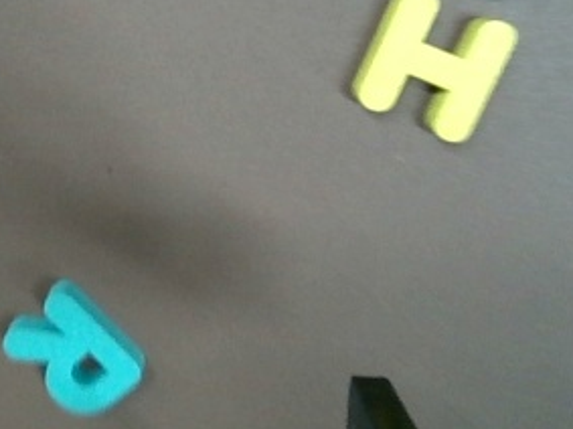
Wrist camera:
Point <438, 353> sits 22.8 centimetres from the camera.
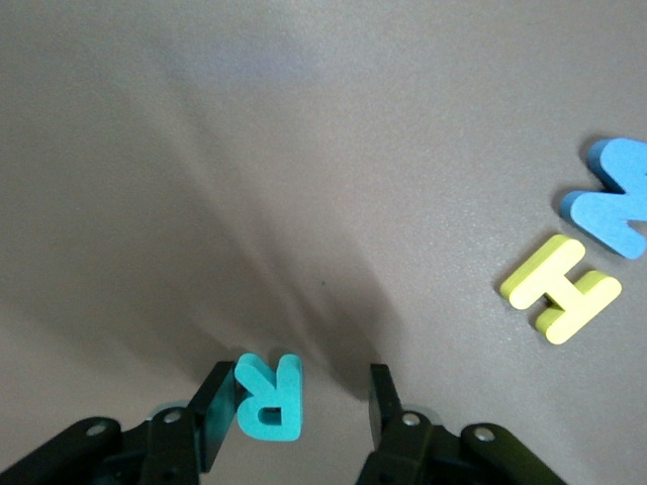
Point <79, 157> sits 13.7 centimetres from the camera.
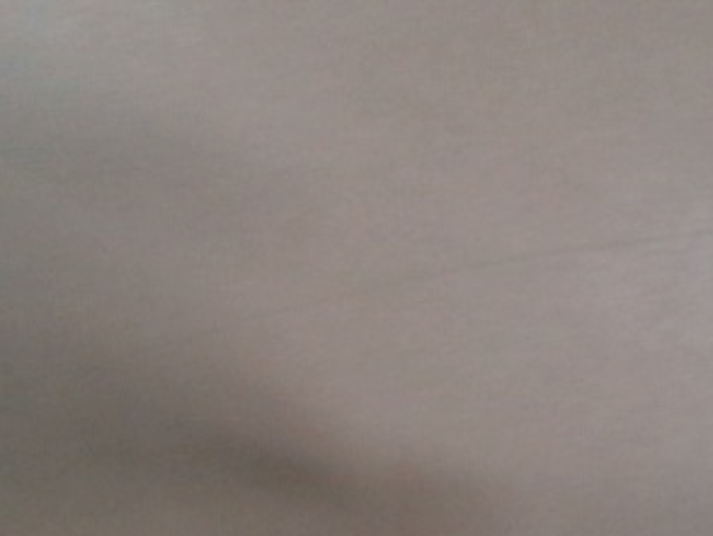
Point <243, 81> sits 23.2 centimetres from the camera.
